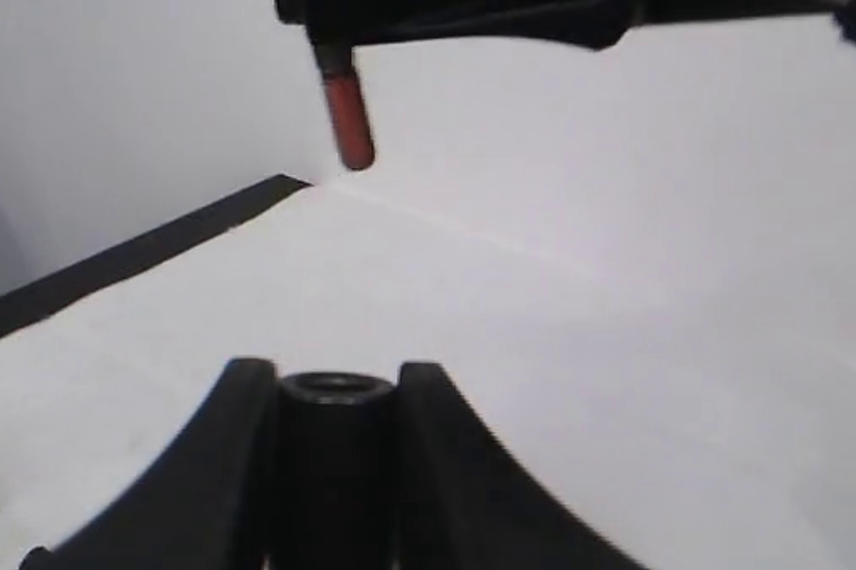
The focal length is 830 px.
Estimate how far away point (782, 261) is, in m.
0.71
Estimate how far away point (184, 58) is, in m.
1.02
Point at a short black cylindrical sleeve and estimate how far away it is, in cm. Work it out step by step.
Position in the image: (333, 501)
Endpoints: (273, 503), (394, 507)
Size in pixels = √((394 − 273)² + (507 − 503)²) = 121 px
Actual size ≈ 1.5 cm
Distance = focal length × actual size ÷ size in pixels = 830 × 1.5 ÷ 121 = 10.3 cm
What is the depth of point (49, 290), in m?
0.70
